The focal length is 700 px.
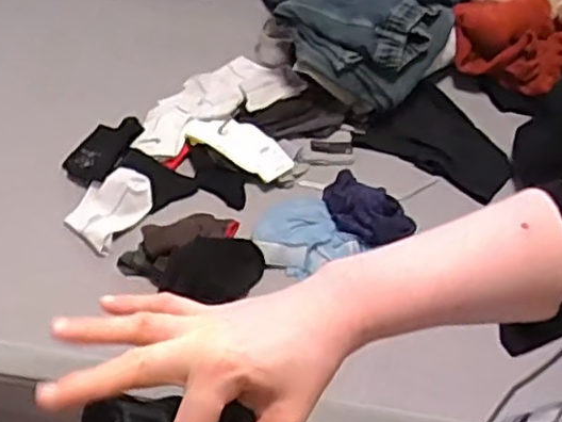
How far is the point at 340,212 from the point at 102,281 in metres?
0.393

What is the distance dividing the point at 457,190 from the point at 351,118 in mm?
236

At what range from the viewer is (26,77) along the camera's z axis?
1389 mm

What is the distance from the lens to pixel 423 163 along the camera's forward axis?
1.279 m

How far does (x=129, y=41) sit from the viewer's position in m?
1.487

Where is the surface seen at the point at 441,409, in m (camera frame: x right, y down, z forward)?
(0.223, 0.274, 0.994)

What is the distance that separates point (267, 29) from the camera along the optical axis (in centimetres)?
138.6

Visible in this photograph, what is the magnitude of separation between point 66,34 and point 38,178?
38.1 cm

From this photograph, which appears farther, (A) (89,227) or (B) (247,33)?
(B) (247,33)

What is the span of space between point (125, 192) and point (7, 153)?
0.252 metres

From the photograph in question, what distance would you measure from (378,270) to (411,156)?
893 mm

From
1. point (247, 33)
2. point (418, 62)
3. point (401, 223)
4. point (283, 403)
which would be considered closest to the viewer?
point (283, 403)

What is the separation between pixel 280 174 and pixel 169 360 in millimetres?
873

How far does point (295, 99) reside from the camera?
1.315 meters

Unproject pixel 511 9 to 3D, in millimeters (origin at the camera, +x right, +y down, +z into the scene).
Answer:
(433, -380, 1296)

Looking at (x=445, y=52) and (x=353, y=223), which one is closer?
(x=353, y=223)

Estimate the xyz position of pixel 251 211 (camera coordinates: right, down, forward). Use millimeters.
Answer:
(-49, -1, 1205)

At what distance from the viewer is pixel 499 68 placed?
1345 millimetres

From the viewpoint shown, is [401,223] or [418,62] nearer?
[401,223]

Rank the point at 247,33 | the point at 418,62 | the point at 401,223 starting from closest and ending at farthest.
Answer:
the point at 401,223 < the point at 418,62 < the point at 247,33

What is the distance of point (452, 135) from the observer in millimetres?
1300

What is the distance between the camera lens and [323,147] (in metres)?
1.288

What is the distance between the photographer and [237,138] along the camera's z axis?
1248mm
